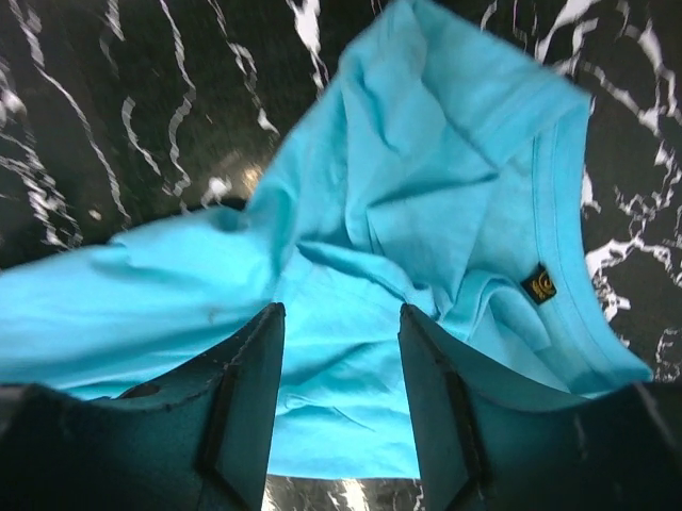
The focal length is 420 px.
(1) What is the depth value of point (20, 359)?
Solution: around 29.0 centimetres
(2) Would point (665, 151) be more than 37 centimetres from the camera in this shot? (Y/N)
Solution: N
(3) Find the depth of point (322, 447).
Solution: around 27.6 centimetres
(4) Which object, point (270, 100) or point (45, 279), has more distance to the camera?
Solution: point (45, 279)
(5) depth of point (467, 38)
Solution: around 19.0 centimetres
